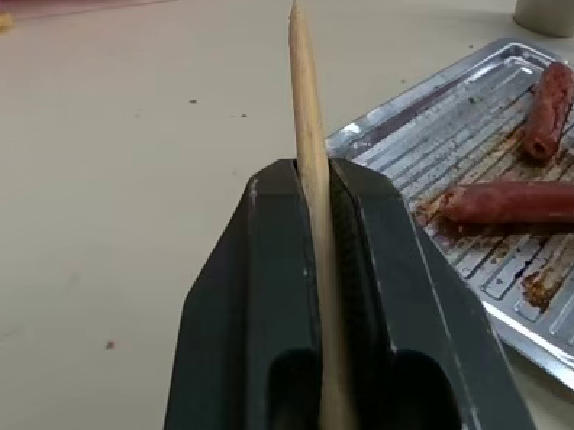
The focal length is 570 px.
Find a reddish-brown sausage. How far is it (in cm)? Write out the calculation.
Pixel: (552, 102)
Endpoints: (533, 106), (567, 117)
Apparent span = sqrt((567 - 533)^2 + (117 - 106)^2) = 36 px
Physical span ≈ 1.7 cm
Depth = focal length * physical span / apparent span = 570 * 1.7 / 36 = 26.9 cm
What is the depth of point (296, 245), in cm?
6.9
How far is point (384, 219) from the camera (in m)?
0.074
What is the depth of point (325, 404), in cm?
6.6
